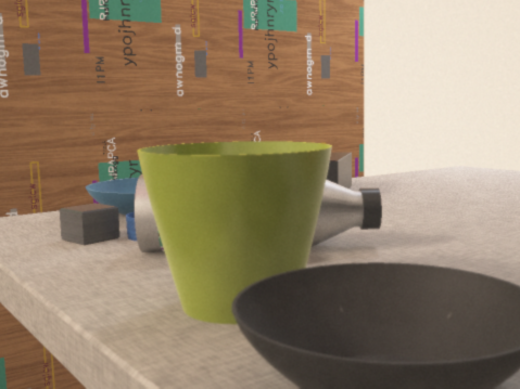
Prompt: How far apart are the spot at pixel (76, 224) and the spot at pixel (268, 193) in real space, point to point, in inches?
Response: 10.0 in

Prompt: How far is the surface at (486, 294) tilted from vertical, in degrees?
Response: 32 degrees

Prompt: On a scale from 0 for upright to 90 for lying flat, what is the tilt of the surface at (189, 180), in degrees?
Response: 11 degrees

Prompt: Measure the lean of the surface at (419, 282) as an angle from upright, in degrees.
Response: 33 degrees

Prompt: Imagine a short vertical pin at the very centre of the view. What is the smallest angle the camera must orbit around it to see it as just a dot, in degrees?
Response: 82 degrees

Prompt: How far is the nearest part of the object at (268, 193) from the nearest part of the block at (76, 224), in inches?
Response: 6.2 in

